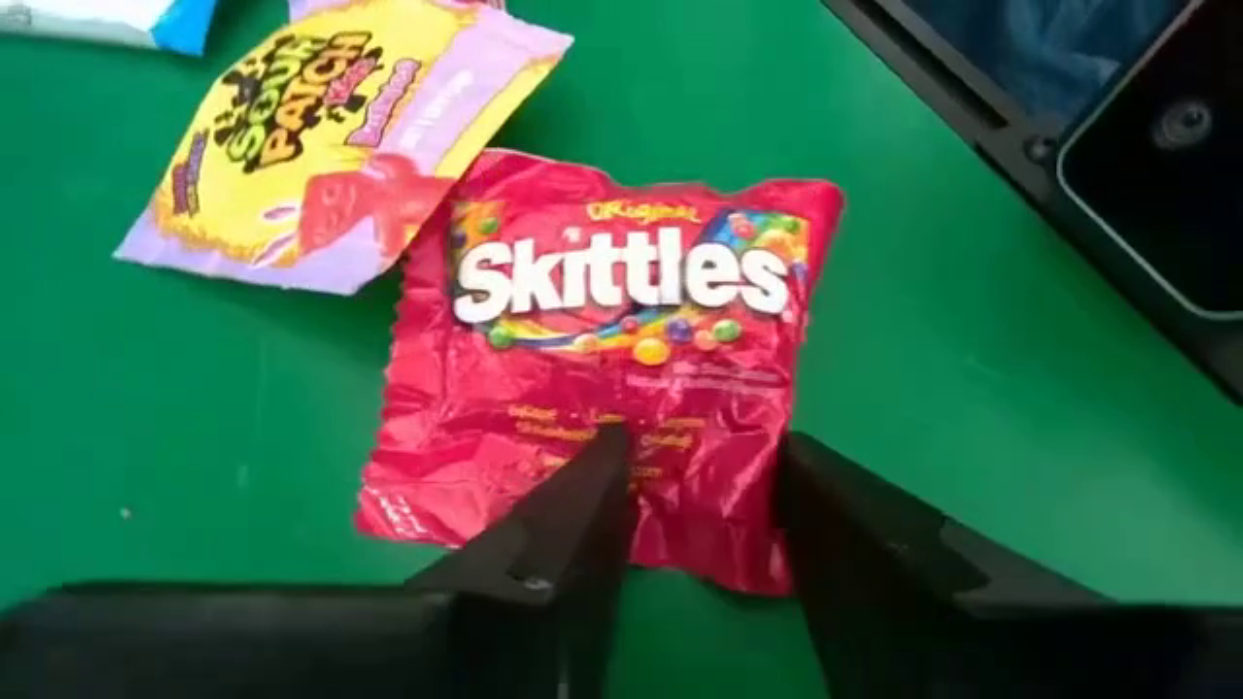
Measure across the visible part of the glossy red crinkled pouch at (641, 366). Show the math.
Physical size ~ 7.1 cm
Opposite edges: (395, 331), (793, 388)
Size in the image = sqrt((793 - 395)**2 + (388 - 331)**2) = 402 px
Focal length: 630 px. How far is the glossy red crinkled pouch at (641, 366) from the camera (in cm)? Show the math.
Distance from the camera = focal length * physical size / size in the image = 630 * 7.1 / 402 = 11.1 cm
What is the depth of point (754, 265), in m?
0.112
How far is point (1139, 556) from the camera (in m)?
0.097
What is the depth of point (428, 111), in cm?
11.6
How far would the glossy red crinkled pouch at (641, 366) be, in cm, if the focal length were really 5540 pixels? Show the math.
Distance from the camera = focal length * physical size / size in the image = 5540 * 7.1 / 402 = 97.8 cm
